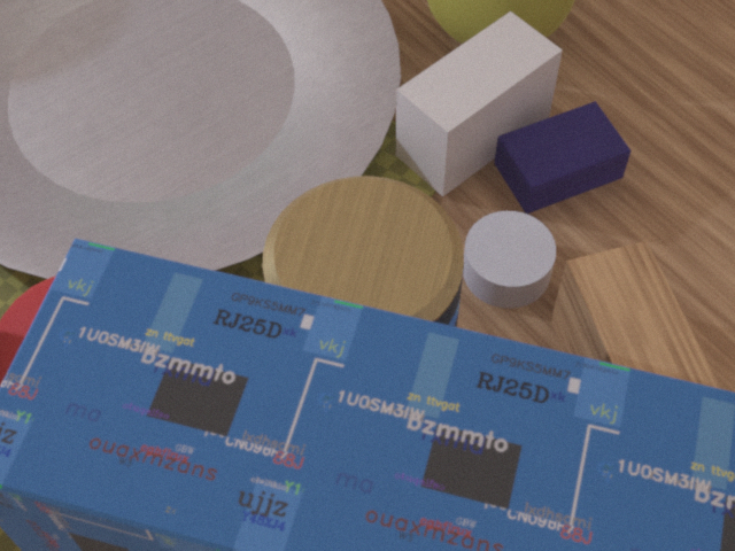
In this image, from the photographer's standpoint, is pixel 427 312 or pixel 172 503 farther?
pixel 427 312

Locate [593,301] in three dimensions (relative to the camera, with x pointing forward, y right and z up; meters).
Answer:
(0.423, 0.088, -0.010)

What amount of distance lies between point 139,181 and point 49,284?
4.36 inches

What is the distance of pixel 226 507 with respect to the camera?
210 millimetres

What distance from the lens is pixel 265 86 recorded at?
21.30 inches

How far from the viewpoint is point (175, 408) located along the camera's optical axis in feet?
0.725

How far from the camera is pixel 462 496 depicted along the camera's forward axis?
21.0 cm

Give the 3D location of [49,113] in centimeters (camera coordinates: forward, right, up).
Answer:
(53.4, -15.7, 8.0)

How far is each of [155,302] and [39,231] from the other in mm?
273

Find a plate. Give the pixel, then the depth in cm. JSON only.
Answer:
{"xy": [136, 121], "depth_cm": 53.0}

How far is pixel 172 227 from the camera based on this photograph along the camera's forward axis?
489 millimetres

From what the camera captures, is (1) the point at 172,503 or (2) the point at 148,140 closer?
(1) the point at 172,503

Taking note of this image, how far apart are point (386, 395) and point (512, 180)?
299 millimetres

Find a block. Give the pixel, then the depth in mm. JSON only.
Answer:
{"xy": [561, 156], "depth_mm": 495}

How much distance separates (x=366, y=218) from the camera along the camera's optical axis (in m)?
0.357

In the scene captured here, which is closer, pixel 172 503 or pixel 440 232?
pixel 172 503

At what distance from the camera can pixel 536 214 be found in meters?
0.506

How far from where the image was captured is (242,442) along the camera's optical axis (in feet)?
0.711

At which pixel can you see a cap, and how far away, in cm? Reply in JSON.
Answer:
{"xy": [509, 258], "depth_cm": 47.0}

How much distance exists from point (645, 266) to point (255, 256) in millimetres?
173
